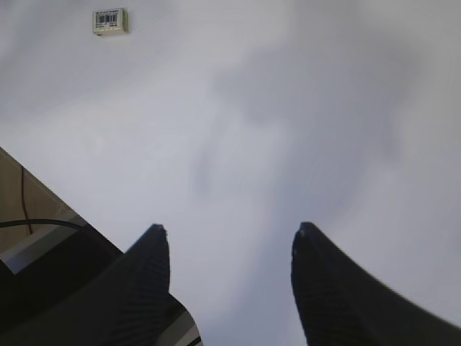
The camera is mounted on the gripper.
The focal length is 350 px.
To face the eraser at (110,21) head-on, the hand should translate eleven centimetres left and five centimetres up.
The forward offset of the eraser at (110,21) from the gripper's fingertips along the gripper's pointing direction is twenty-eight centimetres.
